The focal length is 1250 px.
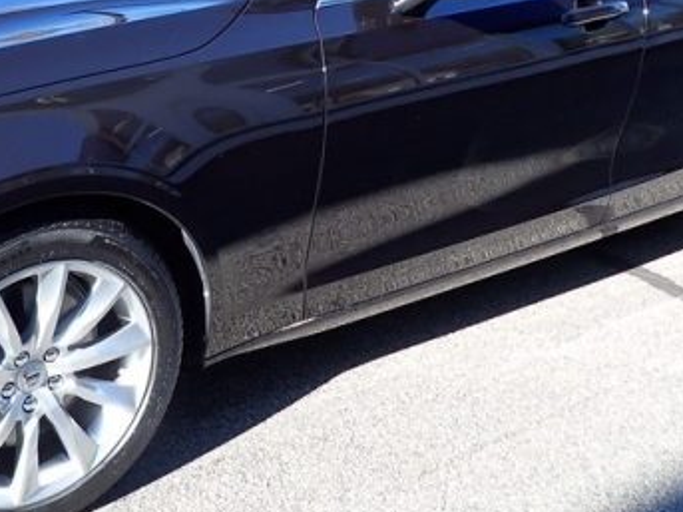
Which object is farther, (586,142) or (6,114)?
(586,142)

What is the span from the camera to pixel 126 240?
269 centimetres

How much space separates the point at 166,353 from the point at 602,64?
158 centimetres

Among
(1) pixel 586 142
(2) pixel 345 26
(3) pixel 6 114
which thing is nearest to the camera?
(3) pixel 6 114

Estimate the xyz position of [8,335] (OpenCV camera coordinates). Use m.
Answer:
(-0.70, 0.17, 2.59)

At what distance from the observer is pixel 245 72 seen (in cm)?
283

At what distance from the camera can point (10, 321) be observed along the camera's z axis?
2.59 metres

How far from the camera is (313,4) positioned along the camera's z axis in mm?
2989

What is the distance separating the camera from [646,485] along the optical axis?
326cm

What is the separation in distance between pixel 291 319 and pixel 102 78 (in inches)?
34.1

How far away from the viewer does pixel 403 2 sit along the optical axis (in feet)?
10.2

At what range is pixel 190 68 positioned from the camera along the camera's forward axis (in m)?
2.74

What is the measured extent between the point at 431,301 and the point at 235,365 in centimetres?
77

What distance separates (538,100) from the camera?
3502 mm

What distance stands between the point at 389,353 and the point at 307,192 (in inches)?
33.4

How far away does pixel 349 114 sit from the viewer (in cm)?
303

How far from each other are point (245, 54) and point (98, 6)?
1.20ft

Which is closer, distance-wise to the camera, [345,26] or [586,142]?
[345,26]

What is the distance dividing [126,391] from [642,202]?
6.46ft

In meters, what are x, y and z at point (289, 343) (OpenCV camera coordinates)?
(-0.15, 0.25, 3.68)

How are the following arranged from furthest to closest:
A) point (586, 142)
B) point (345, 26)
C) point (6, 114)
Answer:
point (586, 142) → point (345, 26) → point (6, 114)

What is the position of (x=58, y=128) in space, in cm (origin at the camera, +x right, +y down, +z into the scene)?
(-58, -26, 250)
